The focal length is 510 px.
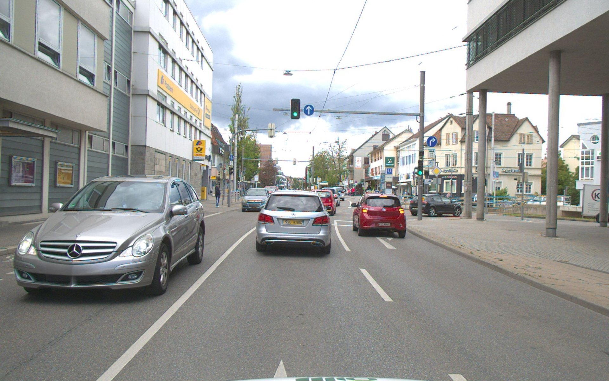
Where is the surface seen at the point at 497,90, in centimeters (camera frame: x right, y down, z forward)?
(1022, -501, 2784)

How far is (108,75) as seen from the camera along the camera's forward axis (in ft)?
87.1

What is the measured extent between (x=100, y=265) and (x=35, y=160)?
553 inches

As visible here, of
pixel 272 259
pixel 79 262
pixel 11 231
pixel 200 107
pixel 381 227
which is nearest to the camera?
pixel 79 262

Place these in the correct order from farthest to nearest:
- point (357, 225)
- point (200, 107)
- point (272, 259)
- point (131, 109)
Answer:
point (200, 107) → point (131, 109) → point (357, 225) → point (272, 259)

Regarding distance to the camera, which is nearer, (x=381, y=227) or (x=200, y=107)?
(x=381, y=227)

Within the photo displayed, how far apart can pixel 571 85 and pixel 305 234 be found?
2074 cm

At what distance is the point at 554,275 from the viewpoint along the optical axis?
402 inches

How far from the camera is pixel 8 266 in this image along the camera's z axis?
32.0 feet

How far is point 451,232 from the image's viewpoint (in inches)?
769

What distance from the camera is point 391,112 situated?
28.0 metres

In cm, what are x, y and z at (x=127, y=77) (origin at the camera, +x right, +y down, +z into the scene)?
(-1035, -593, 2911)

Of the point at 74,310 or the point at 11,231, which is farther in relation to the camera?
the point at 11,231

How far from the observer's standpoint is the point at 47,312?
6.31m

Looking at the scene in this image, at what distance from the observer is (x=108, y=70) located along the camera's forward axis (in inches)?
1049

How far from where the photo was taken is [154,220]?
25.4 ft

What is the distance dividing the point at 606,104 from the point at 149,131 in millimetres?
25793

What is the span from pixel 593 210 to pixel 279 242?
30.0 metres

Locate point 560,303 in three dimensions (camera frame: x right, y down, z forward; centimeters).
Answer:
(382, 168, 780)

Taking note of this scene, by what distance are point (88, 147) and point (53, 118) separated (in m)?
4.66

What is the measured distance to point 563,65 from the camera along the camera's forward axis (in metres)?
22.3

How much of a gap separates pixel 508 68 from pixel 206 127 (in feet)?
110

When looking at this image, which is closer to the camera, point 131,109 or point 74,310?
point 74,310
